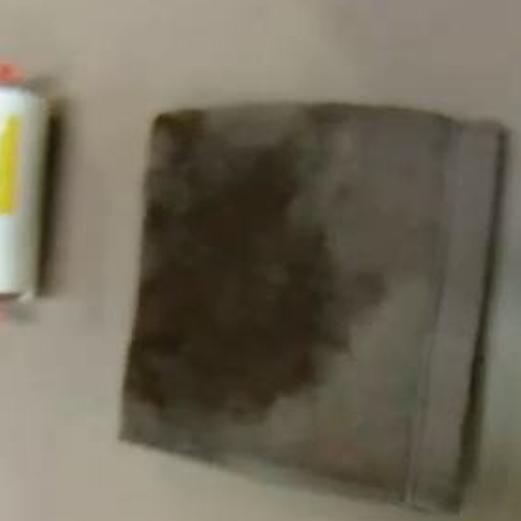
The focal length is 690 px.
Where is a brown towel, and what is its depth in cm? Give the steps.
Location: (309, 326)
Opposite edges: (289, 469), (331, 107)
Span in the image = √((331 − 289)² + (469 − 107)²) = 364 px
Actual span ≈ 15.7 cm
Distance from the camera = focal length × actual span ÷ span in the image = 690 × 15.7 ÷ 364 = 29.8 cm
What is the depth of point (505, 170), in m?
0.27
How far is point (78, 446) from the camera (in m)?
0.35
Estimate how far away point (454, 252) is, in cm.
26.2
